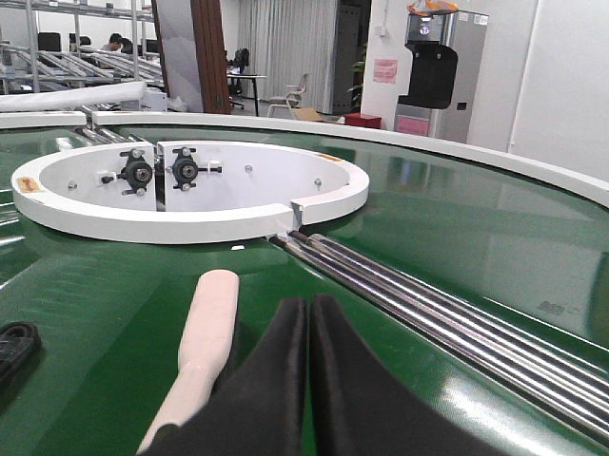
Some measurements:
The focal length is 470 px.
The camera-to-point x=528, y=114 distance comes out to 3.180 m.
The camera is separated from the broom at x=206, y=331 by 0.347 m.
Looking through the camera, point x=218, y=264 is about 0.586 m away.
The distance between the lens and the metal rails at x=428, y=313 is 0.506 m.
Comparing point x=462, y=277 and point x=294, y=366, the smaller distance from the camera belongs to point x=294, y=366.
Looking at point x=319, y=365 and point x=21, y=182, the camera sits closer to point x=319, y=365.
